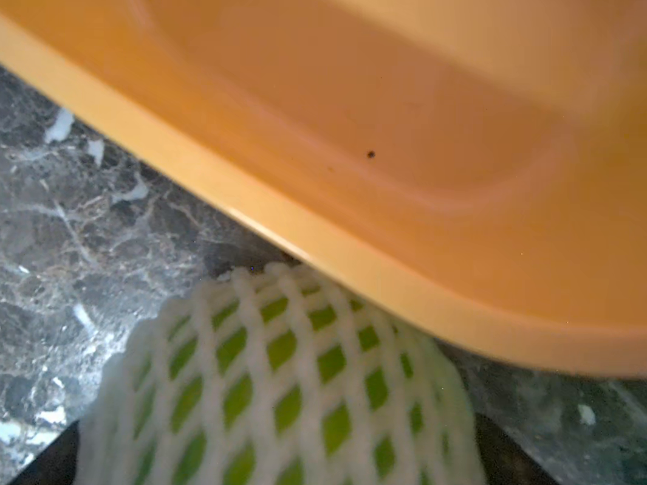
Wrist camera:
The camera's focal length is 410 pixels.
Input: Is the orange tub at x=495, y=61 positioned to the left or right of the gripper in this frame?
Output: right
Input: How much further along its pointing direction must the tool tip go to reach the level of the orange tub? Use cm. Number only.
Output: 4.8
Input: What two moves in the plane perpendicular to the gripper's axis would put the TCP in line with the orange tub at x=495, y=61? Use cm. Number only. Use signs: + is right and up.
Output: [5.6, 7.2]
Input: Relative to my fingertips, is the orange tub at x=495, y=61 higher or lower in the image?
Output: higher
